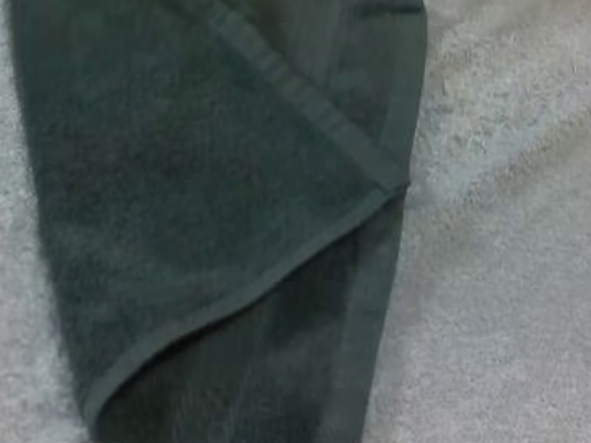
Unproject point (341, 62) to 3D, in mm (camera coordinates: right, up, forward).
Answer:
(22, 78, 481)

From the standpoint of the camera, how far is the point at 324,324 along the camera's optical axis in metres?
0.406

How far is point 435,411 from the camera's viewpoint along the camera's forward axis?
1.292 feet

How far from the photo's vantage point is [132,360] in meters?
0.387

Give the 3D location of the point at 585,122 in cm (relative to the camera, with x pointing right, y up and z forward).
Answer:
(14.5, 4.9, 48.7)

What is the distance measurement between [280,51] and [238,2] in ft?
0.119

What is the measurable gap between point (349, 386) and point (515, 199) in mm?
127

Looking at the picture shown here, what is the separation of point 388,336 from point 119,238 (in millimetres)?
117

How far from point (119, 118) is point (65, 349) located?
0.111 meters

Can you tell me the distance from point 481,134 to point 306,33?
99 millimetres

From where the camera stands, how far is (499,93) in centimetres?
48.9

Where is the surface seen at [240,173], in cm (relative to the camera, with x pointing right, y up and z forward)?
(-2.4, 2.1, 44.0)

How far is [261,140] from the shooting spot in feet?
1.478

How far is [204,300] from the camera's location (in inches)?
15.93

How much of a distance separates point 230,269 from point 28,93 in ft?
0.401

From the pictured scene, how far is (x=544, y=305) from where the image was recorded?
0.427 m

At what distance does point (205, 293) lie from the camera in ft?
1.333

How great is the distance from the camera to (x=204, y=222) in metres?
0.424
